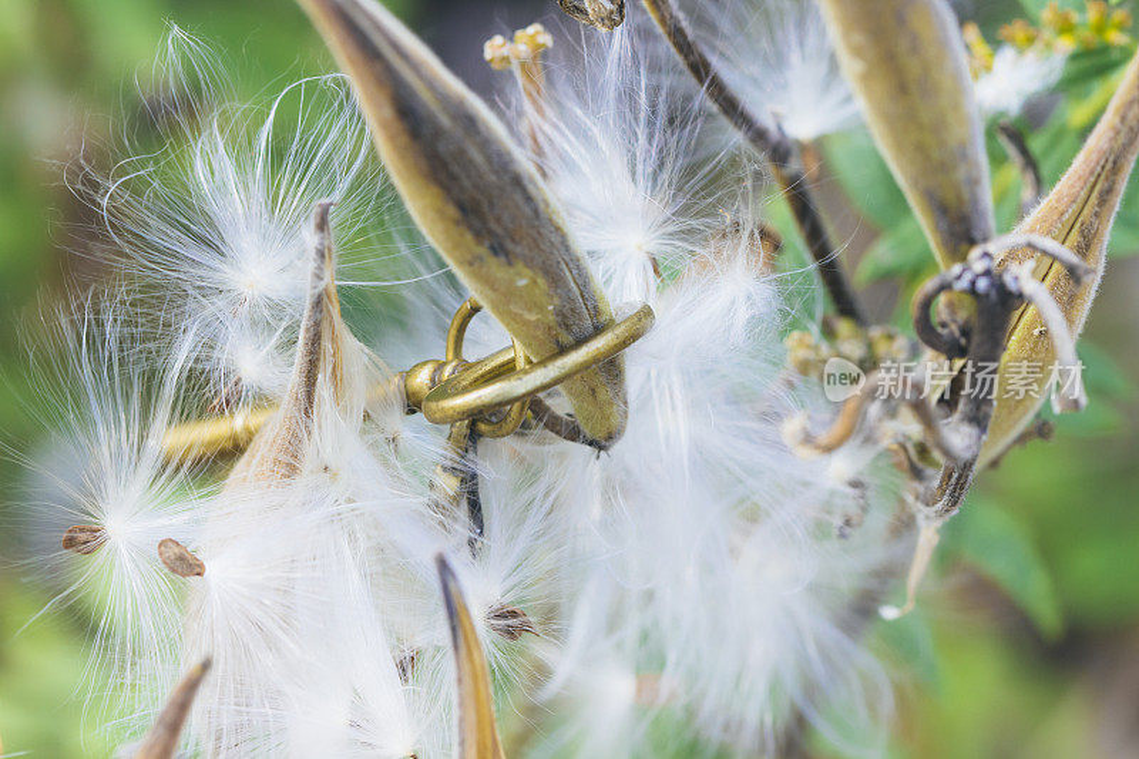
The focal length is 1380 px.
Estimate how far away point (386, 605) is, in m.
0.239
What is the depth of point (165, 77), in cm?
26.2
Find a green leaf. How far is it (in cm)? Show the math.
Location: (1007, 561)
Edges: (964, 509), (1062, 630)
Size in the image = sqrt((1062 - 964)^2 + (630 - 509)^2) = 156 px
Actual size ≈ 3.9 cm
Depth = focal length * actual size / size in the image = 1380 * 3.9 / 156 = 34.5 cm
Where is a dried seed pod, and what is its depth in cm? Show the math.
Location: (306, 370)
Edges: (272, 479), (329, 202)
Size in the image = sqrt((329 - 272)^2 + (479 - 202)^2) = 283 px
Actual size ≈ 4.5 cm
Depth = focal length * actual size / size in the image = 1380 * 4.5 / 283 = 21.9 cm
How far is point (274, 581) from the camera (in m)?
0.232
